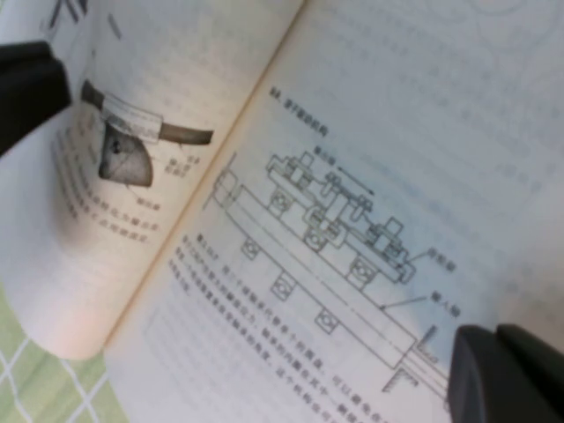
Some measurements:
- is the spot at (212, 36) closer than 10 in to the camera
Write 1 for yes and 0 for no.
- 1
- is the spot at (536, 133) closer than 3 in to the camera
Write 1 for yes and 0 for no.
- 0
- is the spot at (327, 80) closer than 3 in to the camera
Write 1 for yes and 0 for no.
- 0
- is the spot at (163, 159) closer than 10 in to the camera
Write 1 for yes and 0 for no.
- 1
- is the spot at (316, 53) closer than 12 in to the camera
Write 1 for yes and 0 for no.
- 1
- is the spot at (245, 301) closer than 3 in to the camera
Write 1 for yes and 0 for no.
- 0
